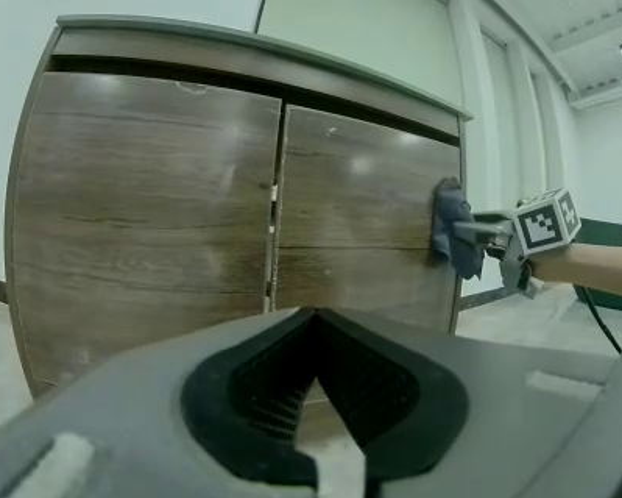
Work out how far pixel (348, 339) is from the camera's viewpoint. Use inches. 3.7 in or so.
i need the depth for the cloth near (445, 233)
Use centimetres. Its depth is about 40.2 cm.
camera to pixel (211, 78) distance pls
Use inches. Depth: 9.6 in.
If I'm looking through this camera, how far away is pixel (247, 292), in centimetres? About 30.8 cm from the camera.
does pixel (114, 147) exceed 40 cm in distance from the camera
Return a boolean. false
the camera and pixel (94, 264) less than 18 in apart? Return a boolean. true
